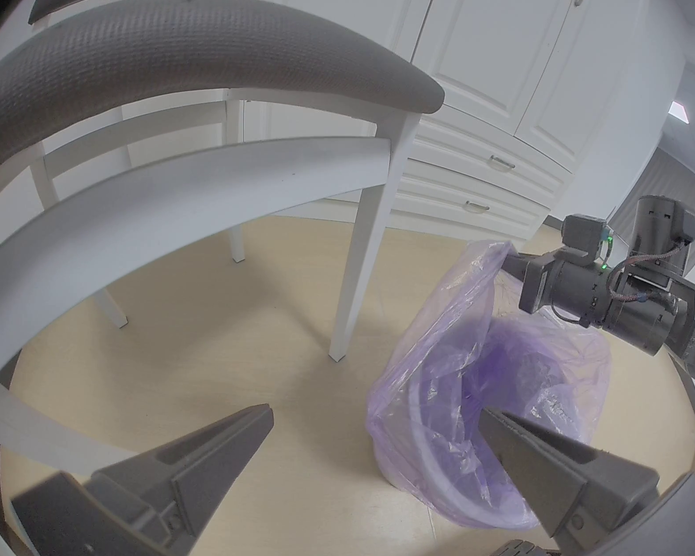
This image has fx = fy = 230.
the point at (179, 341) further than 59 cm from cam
no

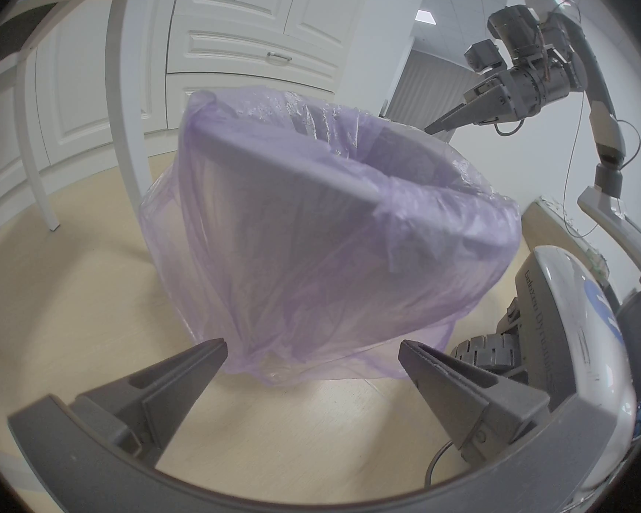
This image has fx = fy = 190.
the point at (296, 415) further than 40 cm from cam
no

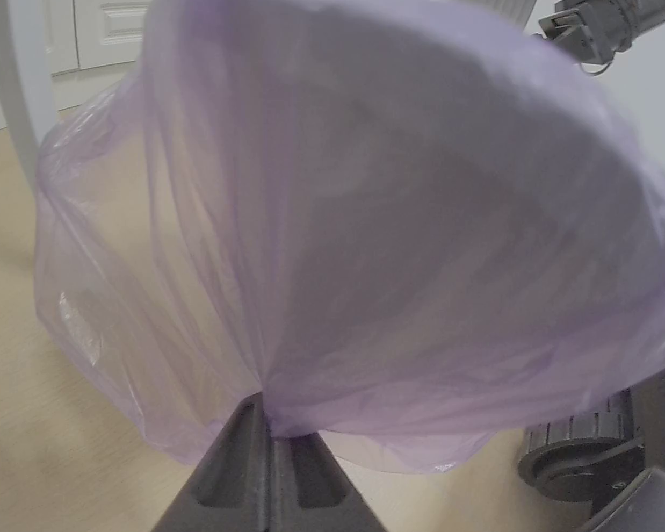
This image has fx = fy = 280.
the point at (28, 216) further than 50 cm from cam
no

